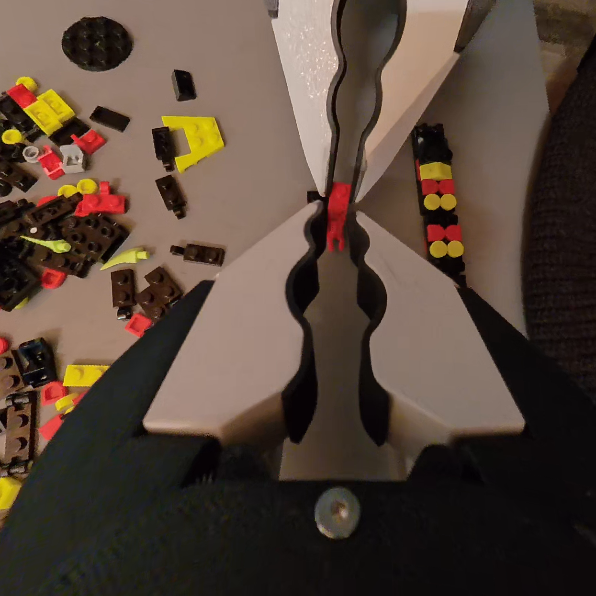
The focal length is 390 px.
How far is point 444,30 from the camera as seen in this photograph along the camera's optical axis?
0.359 feet

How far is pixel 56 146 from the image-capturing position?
0.626ft

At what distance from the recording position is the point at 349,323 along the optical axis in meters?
0.177

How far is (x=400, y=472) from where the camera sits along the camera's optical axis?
0.546 feet

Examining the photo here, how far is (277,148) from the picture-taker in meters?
0.191

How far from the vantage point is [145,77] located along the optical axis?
0.198m

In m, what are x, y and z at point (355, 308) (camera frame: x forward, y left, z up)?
(0.178, -0.029, -0.003)

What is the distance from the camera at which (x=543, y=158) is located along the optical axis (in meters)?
0.185

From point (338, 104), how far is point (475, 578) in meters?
0.203

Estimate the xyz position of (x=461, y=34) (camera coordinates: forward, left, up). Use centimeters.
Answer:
(10.9, -5.4, 8.6)

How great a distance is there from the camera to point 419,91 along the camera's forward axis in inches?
4.72

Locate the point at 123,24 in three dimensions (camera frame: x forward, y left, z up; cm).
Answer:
(20.3, 9.1, 14.9)

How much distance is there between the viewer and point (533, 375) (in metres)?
0.070
